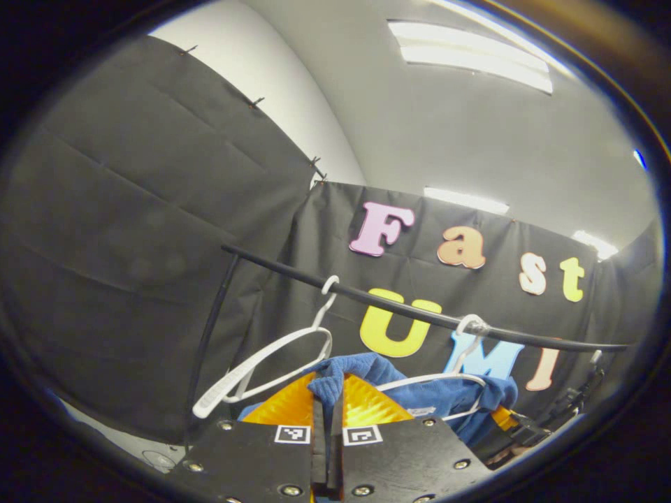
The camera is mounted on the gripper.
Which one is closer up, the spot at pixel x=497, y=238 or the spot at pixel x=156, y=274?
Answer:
I'd say the spot at pixel x=156, y=274.
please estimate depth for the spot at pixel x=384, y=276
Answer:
The depth is 1037 millimetres.
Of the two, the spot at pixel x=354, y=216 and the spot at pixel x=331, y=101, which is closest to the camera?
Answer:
It looks like the spot at pixel x=354, y=216 is nearer.
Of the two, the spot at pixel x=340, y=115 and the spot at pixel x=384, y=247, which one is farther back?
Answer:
I think the spot at pixel x=340, y=115.
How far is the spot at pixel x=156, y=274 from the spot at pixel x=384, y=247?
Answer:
About 1023 millimetres.
